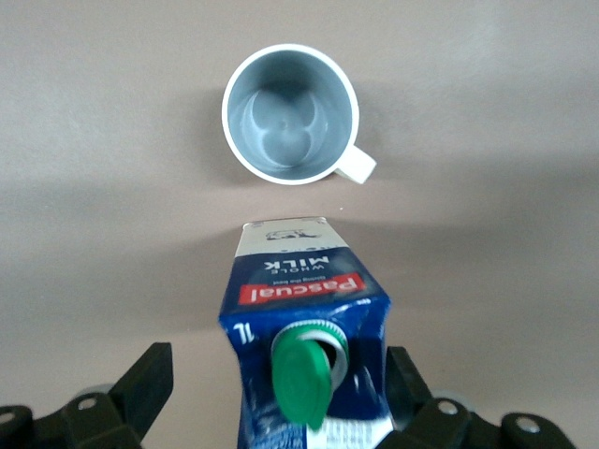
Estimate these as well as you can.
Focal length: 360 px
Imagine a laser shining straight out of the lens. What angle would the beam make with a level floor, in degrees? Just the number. 77
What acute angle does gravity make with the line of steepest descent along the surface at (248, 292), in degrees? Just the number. 0
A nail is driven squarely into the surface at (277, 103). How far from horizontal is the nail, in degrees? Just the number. 86
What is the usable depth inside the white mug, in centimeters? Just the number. 9.4
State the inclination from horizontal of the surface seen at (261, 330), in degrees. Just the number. 3
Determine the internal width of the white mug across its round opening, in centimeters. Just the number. 7.7
